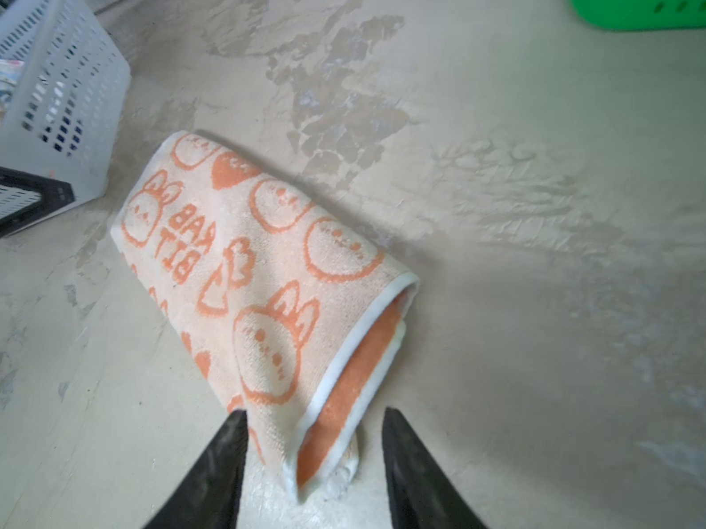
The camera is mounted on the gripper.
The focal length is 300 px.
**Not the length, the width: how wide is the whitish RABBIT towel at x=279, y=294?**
~12.1 cm

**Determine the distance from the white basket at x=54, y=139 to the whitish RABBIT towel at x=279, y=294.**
~29.3 cm

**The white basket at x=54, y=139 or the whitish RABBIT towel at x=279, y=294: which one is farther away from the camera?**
the white basket

